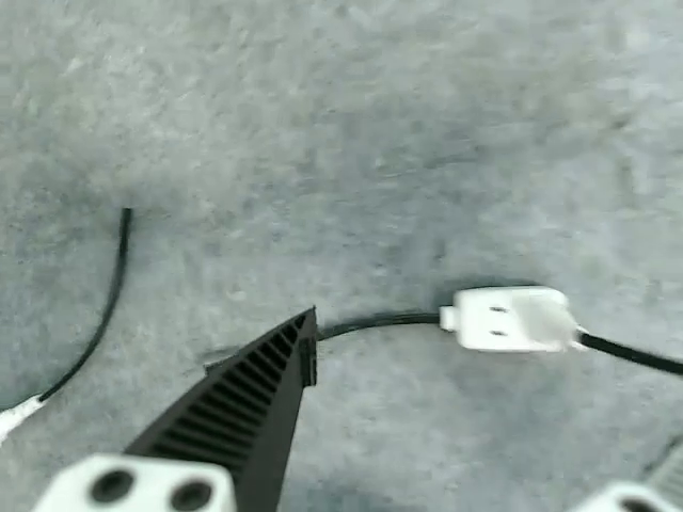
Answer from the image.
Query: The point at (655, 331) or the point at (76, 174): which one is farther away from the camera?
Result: the point at (76, 174)
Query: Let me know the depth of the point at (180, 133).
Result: around 267 millimetres
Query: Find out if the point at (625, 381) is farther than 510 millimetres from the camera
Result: nope
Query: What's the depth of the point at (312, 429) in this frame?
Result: around 262 millimetres
